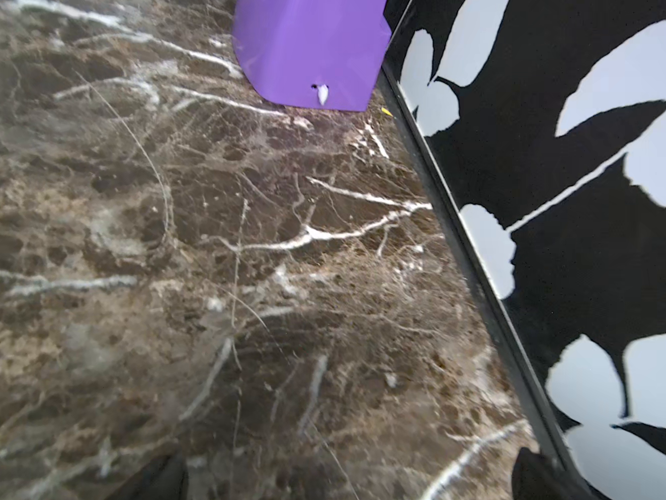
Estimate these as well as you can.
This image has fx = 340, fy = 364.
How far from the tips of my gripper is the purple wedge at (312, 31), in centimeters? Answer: 24.8 cm
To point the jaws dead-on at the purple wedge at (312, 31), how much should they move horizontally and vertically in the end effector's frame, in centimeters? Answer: left by 2.6 cm and up by 12.2 cm
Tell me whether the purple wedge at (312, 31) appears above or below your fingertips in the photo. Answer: above
